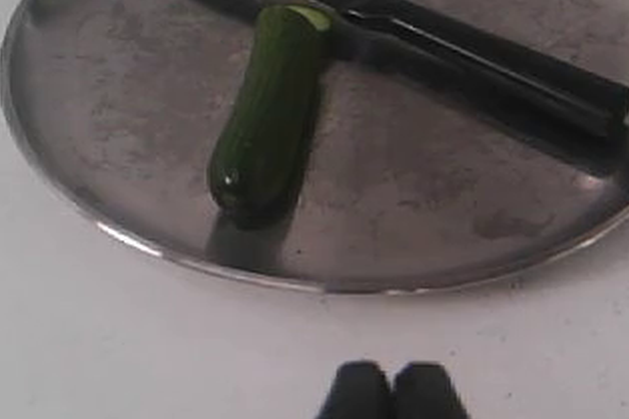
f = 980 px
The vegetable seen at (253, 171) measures 28 mm across.
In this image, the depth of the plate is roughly 321 mm.
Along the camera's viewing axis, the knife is 347 mm out.
